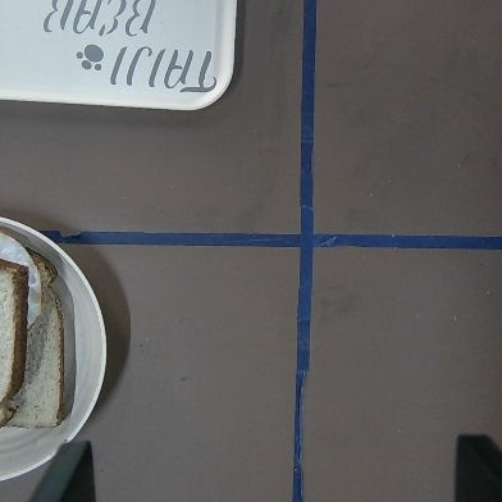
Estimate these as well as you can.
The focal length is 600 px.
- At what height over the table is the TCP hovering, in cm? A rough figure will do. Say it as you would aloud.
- thirty centimetres
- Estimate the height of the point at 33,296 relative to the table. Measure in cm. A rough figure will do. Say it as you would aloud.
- two centimetres
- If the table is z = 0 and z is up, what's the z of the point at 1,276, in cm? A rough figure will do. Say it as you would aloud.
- six centimetres
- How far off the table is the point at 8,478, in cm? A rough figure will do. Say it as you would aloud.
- two centimetres
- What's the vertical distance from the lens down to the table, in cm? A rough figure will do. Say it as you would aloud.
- forty-six centimetres
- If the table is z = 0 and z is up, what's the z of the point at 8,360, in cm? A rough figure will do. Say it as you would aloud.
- four centimetres
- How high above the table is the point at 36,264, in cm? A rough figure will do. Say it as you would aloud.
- two centimetres
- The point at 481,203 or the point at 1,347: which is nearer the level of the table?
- the point at 481,203
